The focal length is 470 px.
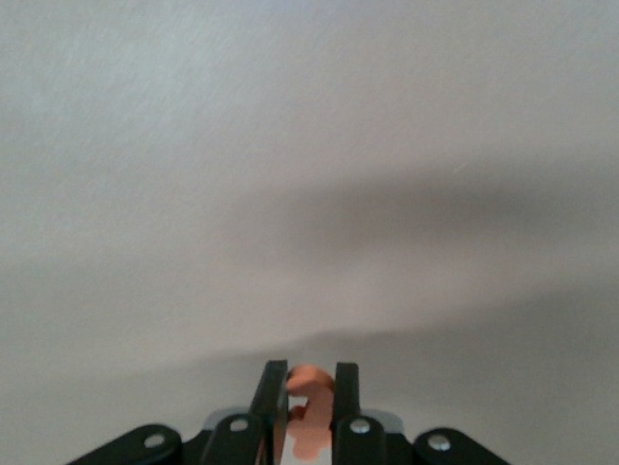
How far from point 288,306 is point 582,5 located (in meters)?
0.162

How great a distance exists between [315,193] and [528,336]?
0.107 metres

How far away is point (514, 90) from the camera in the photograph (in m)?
0.173

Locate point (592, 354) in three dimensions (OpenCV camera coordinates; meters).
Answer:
(0.121, 0.052, 0.193)

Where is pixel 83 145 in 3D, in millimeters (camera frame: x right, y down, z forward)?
(-88, -34, 189)

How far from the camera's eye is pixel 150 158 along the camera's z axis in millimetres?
188

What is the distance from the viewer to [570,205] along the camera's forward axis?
181 mm

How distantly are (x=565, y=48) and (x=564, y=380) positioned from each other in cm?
13.7

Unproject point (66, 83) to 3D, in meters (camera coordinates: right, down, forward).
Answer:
(-0.092, -0.057, 0.185)

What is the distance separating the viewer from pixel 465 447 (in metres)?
0.106

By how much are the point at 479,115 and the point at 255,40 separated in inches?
3.51

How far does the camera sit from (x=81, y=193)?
0.634 feet

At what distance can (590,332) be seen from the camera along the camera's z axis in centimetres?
19.1

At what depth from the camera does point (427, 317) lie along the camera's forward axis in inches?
7.65

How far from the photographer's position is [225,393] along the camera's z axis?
8.16 inches

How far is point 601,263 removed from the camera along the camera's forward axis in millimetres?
185

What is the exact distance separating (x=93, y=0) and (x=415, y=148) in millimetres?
132

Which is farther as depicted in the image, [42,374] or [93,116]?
[42,374]

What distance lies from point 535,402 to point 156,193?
18.2 centimetres
